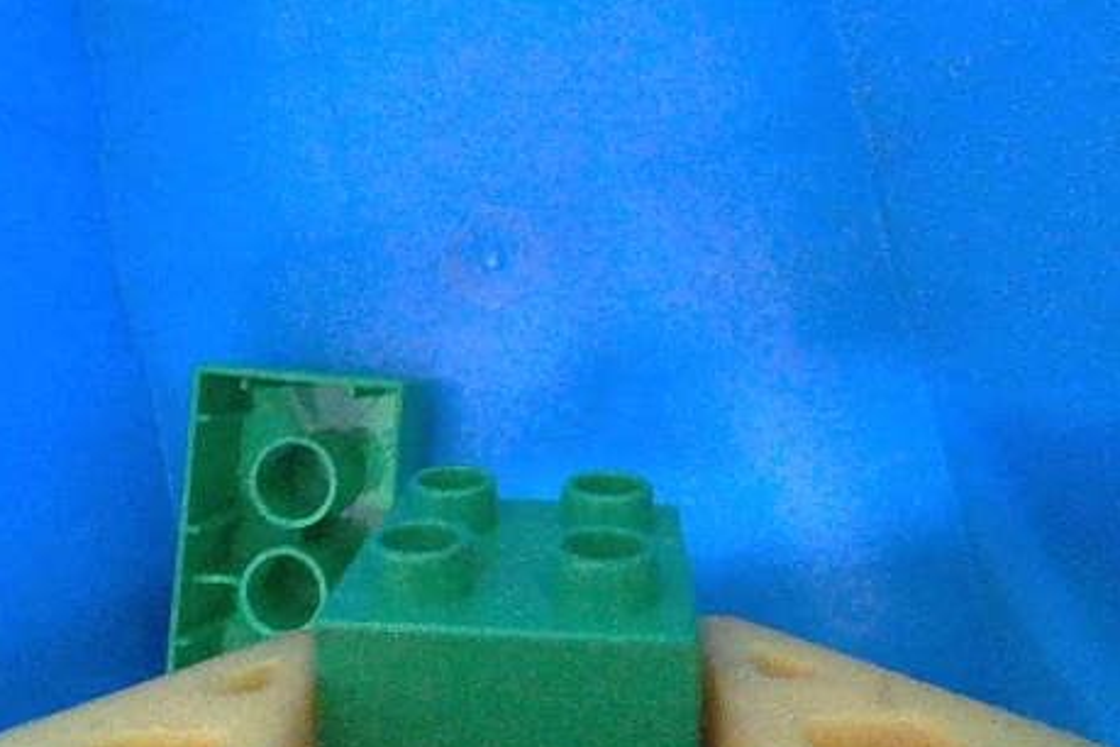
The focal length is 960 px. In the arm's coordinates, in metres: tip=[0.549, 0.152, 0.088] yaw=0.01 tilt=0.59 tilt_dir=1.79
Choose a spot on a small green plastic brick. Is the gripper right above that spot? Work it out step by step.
Small green plastic brick: pixel (508, 645)
Where the gripper would land: (514, 672)
Gap right in the image ≈ 0.002 m
Gap up in the image ≈ 0.007 m
Image right, in the arm's axes = (cos(yaw), sin(yaw)) = (cos(0.01), sin(0.01)) = (1.000, 0.010)
Image up, in the arm's axes = (-sin(yaw), cos(yaw)) = (-0.010, 1.000)
Move = gap right × image right + gap up × image up = 0.002 × (1.000, 0.010) + 0.007 × (-0.010, 1.000) = (0.002, 0.007) m
New position = tip + move = (0.549, 0.152) + (0.002, 0.007) = (0.551, 0.159) m
Distance to move = √(0.002² + 0.007²) = 0.007 m
Lined up (within 0.02 m)? 0.007 < 0.02, so yes
